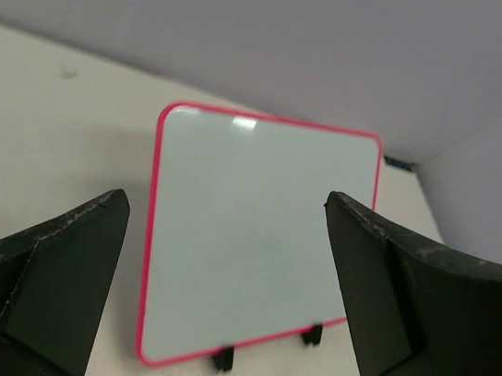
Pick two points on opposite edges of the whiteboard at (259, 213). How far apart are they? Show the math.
True span ~ 27.9 cm
Endpoints: (243, 345), (272, 117)
Span in the image = sqrt((272 - 243)**2 + (345 - 117)**2) = 230 px
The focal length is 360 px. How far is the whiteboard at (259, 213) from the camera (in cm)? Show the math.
Depth = focal length * true span / span in the image = 360 * 27.9 / 230 = 43.7 cm
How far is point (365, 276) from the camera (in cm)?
10.3
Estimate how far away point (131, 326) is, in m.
0.41
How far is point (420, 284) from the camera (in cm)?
7.1
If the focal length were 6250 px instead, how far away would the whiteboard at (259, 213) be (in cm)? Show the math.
Depth = focal length * true span / span in the image = 6250 * 27.9 / 230 = 758.2 cm
